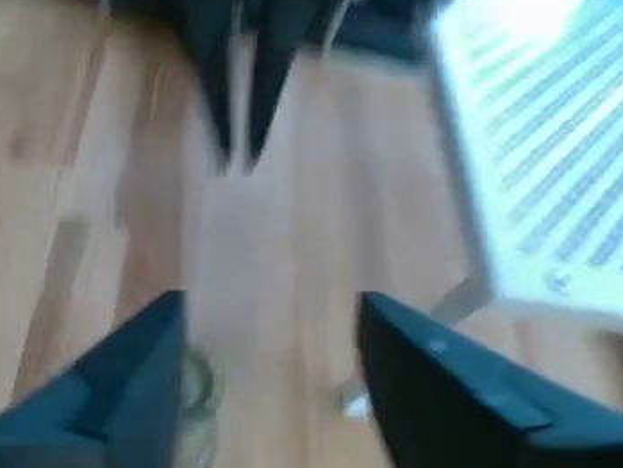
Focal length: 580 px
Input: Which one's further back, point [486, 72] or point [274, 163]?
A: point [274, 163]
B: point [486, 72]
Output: A
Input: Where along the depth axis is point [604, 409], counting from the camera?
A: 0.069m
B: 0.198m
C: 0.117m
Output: A
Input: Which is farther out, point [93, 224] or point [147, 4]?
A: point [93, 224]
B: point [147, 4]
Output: B
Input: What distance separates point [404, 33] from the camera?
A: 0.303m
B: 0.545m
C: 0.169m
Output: B
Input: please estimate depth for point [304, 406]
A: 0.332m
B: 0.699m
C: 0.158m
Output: A
